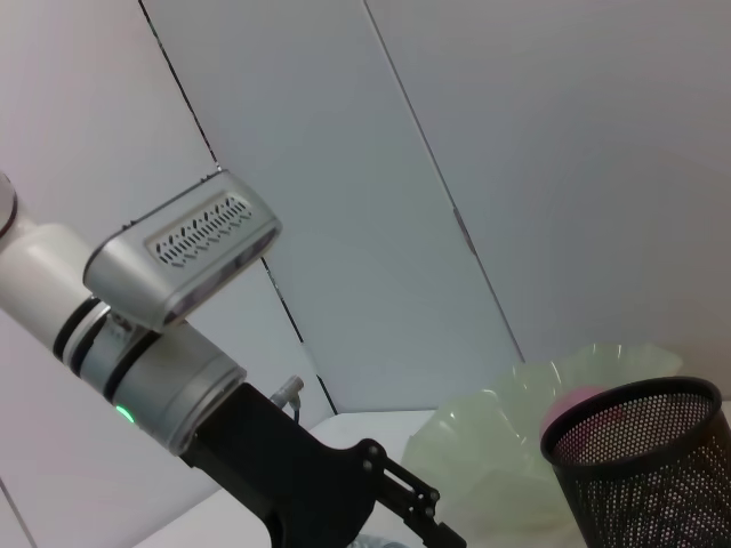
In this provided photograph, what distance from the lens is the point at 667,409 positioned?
332 mm

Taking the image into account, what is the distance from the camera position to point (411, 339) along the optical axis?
76.7 cm

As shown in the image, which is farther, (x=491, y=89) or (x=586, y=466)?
(x=491, y=89)

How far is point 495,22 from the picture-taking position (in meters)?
0.52

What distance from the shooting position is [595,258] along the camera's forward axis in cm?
54.1

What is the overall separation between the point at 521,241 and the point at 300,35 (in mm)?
307

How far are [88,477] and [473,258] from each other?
1.682ft

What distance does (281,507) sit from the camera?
0.34 metres

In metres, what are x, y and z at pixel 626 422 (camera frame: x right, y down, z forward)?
(0.125, 0.073, 0.343)

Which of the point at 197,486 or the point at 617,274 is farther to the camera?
the point at 197,486

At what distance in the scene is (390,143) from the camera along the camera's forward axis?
66.0 cm

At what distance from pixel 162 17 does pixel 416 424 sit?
595 mm

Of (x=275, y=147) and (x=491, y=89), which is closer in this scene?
(x=491, y=89)

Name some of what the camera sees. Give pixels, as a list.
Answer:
- peach [561, 408]

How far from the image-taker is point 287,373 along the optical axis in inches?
37.46

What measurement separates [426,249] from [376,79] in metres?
0.17

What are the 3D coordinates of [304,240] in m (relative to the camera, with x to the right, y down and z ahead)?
(-0.085, -0.044, 0.851)

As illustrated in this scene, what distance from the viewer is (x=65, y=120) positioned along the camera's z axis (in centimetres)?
84.4
